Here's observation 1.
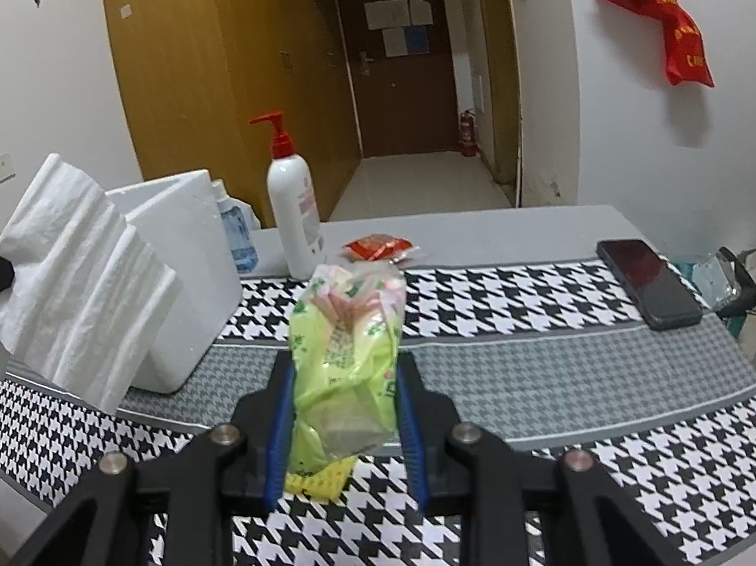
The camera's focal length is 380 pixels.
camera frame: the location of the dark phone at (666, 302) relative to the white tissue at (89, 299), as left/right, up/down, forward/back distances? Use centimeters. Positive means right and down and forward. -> (47.8, 1.7, 8.9)
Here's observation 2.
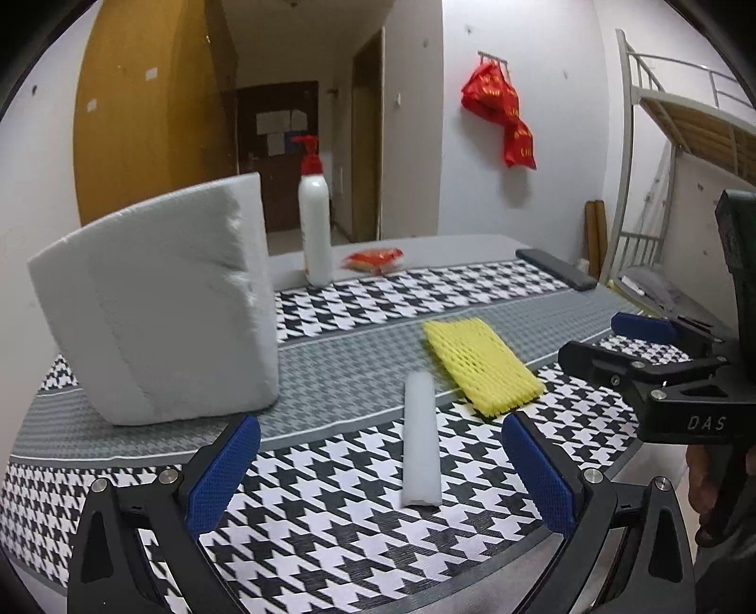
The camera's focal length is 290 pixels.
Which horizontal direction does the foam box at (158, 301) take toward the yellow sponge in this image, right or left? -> right
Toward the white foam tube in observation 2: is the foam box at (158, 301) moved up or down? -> down
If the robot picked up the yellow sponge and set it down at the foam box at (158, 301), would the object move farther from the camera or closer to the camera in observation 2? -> closer
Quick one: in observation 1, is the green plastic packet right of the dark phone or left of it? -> left
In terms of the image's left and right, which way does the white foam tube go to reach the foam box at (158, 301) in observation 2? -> left
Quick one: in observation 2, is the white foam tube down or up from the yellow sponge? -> down
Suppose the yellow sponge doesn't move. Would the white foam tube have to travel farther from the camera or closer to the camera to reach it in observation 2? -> farther
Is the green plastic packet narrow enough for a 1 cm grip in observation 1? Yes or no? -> no
